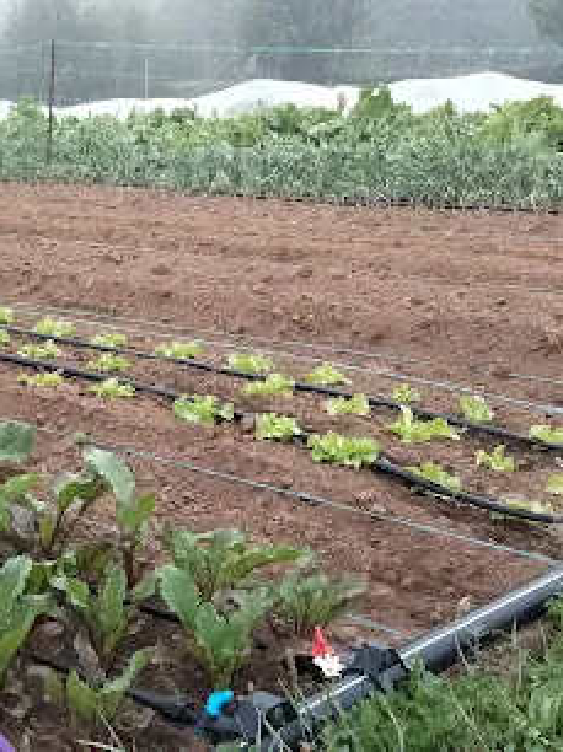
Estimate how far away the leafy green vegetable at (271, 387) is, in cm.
487.1
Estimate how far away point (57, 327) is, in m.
5.953
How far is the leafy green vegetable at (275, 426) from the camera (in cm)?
430.9
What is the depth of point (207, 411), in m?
4.531
